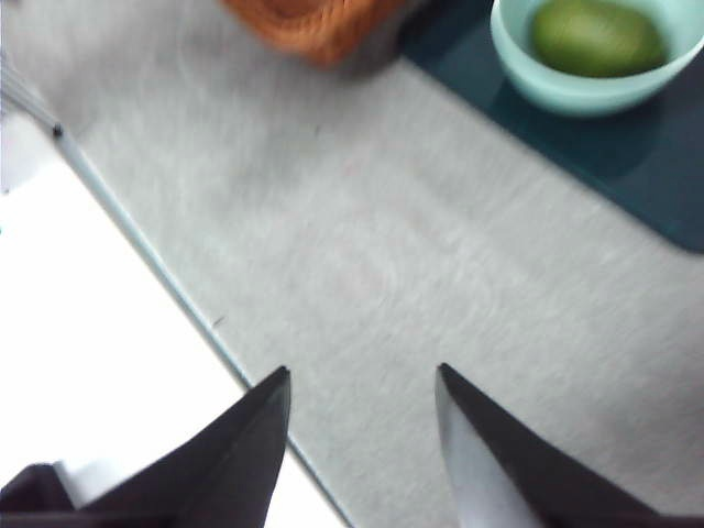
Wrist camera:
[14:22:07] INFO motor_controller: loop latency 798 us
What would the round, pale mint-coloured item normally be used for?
Holding food
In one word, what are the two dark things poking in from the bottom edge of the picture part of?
Gripper
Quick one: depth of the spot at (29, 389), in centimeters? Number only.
36
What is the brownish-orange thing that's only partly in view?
A basket
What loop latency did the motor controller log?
798 us
